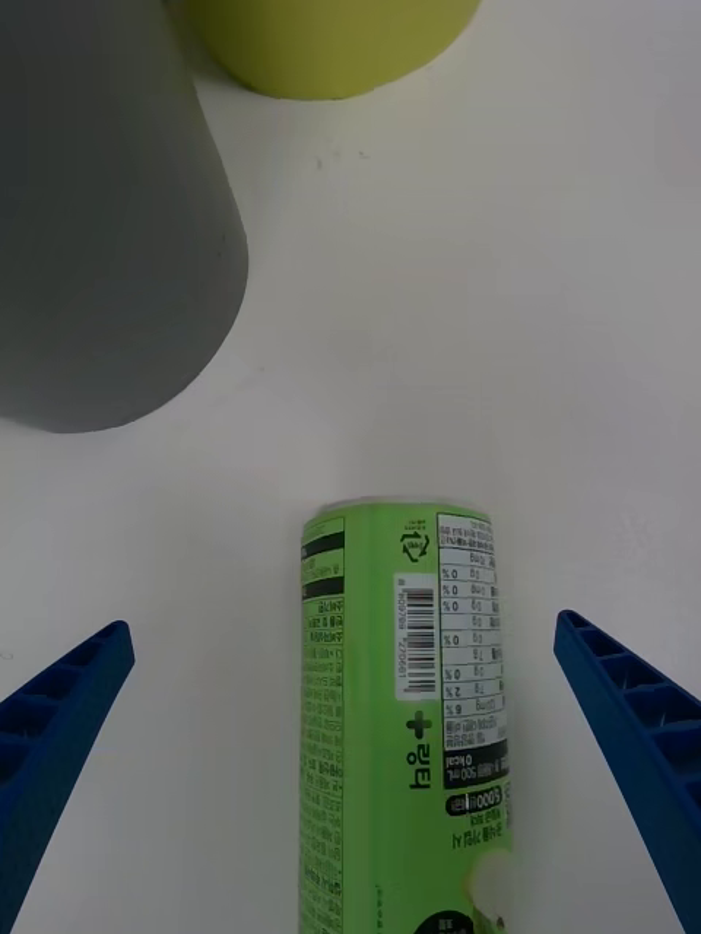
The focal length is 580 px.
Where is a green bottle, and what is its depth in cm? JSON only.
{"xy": [402, 701], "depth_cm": 15.3}
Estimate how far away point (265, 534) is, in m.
0.236
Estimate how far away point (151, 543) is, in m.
0.245
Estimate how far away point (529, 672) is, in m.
0.202
